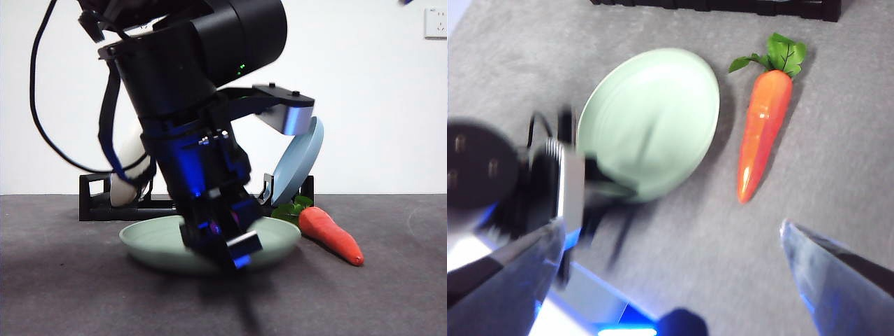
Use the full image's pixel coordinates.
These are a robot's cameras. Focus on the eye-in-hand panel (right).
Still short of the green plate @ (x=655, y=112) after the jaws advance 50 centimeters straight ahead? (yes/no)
No.

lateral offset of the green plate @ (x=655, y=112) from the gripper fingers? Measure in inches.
Left 1.0 inches.

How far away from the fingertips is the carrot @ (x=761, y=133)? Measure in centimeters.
About 21.7 centimeters.

